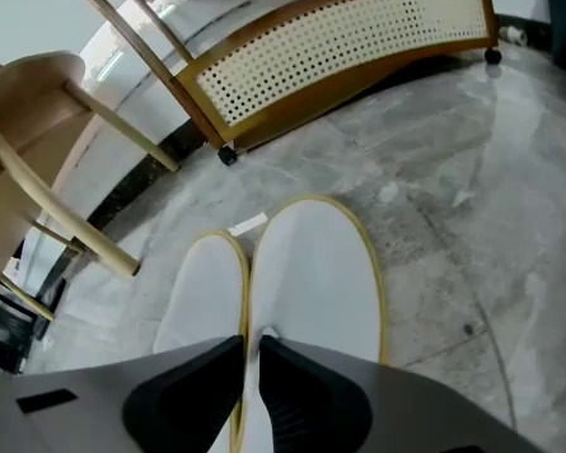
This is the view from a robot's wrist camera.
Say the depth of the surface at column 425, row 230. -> approx. 14.5 cm
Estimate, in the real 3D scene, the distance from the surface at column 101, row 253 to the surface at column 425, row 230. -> approx. 45.8 cm
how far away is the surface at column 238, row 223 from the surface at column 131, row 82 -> approx. 60.0 cm
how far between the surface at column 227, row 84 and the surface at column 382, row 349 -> approx. 38.9 cm
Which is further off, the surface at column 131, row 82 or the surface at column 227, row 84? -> the surface at column 131, row 82
